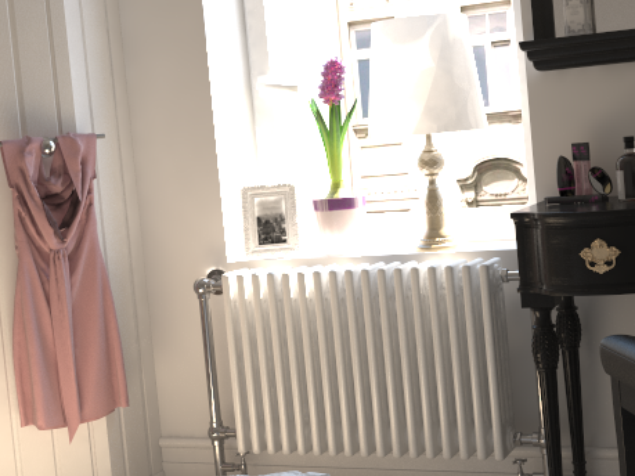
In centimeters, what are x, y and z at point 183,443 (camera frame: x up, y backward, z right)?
(-63, -377, -41)

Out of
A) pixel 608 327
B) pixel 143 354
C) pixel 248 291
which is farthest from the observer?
pixel 143 354

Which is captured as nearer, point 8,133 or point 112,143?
point 8,133

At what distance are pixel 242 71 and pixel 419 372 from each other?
1145 mm

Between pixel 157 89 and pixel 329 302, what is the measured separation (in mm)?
861

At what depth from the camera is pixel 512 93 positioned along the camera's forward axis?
3.50 metres

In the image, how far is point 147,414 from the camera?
375 cm

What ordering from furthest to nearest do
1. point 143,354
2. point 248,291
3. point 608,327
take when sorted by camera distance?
point 143,354, point 248,291, point 608,327

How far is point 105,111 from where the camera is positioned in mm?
3614

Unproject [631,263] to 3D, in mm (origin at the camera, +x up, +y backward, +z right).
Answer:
(-57, -2758, 708)

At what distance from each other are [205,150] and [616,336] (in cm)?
156

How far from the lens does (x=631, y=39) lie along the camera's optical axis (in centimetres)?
305

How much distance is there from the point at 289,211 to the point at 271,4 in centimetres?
66

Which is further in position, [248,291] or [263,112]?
[263,112]

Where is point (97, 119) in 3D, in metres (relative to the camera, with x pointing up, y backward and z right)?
(0.35, -3.57, -0.65)

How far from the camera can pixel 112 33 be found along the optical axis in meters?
3.67

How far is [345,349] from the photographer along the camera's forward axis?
339cm

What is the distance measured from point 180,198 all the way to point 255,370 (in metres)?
0.58

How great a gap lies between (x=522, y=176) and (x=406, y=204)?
1.20 feet

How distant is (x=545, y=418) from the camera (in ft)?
9.77

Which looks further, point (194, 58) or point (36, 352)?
point (194, 58)

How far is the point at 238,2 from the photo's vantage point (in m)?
3.80

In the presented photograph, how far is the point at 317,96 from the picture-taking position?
3.75 meters
